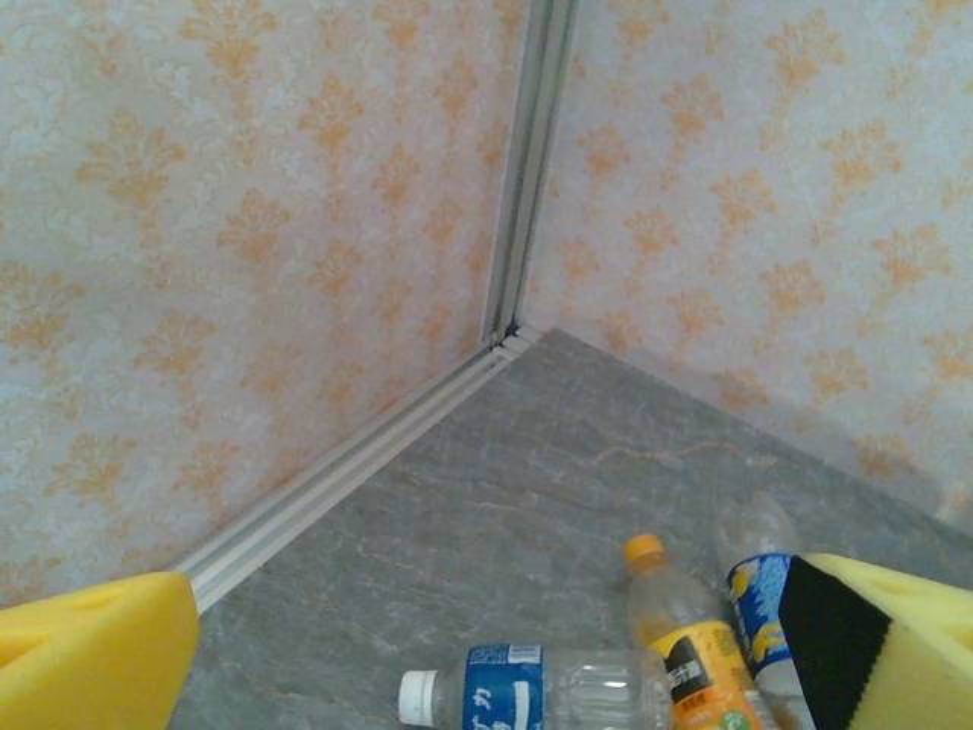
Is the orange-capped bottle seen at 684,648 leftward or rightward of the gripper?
Should be right.
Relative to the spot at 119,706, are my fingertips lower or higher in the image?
The fingertips are higher in the image.
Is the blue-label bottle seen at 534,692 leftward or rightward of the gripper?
Should be right.
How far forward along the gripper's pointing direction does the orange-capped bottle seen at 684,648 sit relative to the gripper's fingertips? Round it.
20 centimetres forward.
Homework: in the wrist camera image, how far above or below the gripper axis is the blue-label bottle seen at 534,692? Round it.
Roughly 25 centimetres down.
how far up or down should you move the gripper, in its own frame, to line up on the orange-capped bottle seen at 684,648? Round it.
It's 26 centimetres down in the gripper's frame.
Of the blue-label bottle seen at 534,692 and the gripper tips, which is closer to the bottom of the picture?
The blue-label bottle seen at 534,692 is nearer the bottom of the picture than the gripper tips.
